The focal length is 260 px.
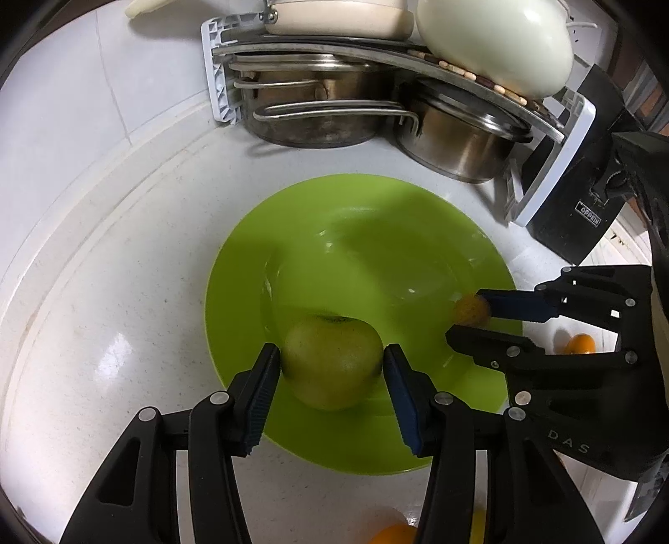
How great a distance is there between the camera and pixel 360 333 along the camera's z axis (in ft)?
0.358

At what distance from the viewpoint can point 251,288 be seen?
0.160m

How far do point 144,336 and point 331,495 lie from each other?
163 millimetres

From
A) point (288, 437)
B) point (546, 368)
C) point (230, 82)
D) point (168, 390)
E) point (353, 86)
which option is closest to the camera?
point (546, 368)

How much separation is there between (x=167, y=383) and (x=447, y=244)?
0.758ft

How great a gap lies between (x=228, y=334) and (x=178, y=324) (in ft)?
0.165

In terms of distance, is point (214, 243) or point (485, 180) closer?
point (214, 243)

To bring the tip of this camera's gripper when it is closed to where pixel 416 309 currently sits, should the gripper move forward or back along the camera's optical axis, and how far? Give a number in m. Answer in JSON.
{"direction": "forward", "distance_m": 0.039}

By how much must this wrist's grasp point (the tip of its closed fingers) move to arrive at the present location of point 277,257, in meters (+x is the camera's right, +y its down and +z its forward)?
(-0.038, -0.053, 0.048)

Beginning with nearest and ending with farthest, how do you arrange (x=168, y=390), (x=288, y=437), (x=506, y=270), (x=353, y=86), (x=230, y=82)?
(x=288, y=437) < (x=168, y=390) < (x=506, y=270) < (x=353, y=86) < (x=230, y=82)

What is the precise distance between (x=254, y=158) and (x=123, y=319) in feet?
0.692

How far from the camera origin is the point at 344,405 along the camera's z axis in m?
0.105

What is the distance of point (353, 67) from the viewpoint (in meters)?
0.174

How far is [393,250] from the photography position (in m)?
0.192

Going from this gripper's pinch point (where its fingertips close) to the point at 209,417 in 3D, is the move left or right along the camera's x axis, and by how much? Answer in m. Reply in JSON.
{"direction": "left", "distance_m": 0.036}

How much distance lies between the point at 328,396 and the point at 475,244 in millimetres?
167

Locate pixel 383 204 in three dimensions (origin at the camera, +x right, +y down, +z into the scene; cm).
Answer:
(4.3, -6.7, 20.7)

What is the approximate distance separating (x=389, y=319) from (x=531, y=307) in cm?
9.2

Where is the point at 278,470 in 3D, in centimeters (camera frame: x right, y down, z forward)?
(-3.1, 10.6, 11.7)

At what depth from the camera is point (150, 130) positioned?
0.211 meters

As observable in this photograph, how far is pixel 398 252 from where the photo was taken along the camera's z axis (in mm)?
192

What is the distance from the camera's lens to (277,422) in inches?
4.59

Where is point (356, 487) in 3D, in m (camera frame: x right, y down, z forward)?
(0.014, 0.117, 0.114)

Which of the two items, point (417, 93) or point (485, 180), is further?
point (485, 180)

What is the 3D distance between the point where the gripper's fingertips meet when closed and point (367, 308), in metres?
0.047

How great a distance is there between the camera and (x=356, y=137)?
26.6 cm
